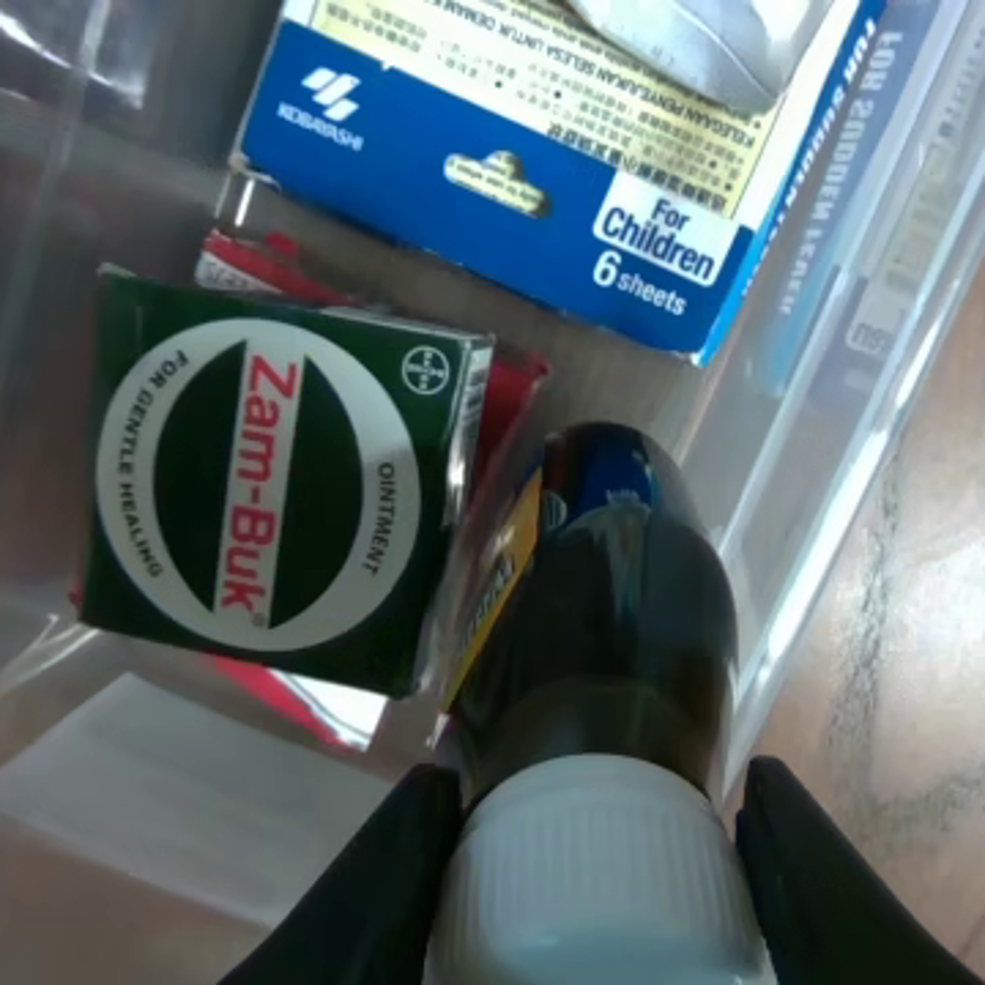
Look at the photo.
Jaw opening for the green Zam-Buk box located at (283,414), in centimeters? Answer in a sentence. Side to side, the width of the green Zam-Buk box located at (283,414) is about 6.1 cm.
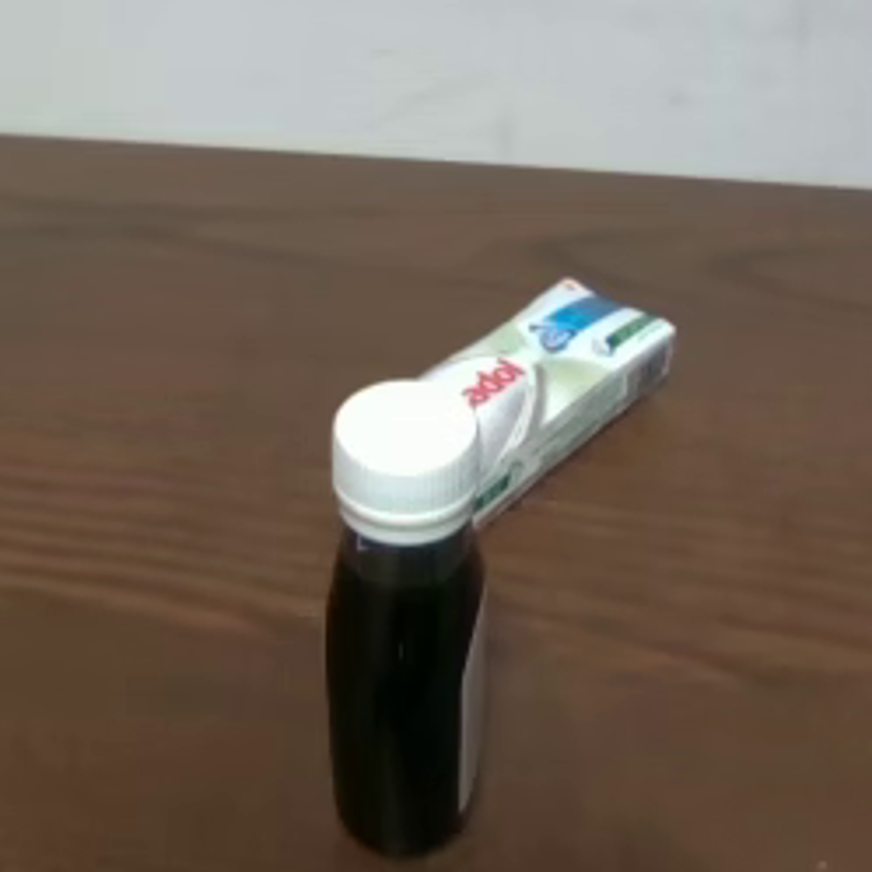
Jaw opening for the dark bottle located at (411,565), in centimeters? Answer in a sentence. Side to side, the width of the dark bottle located at (411,565) is about 3.3 cm.
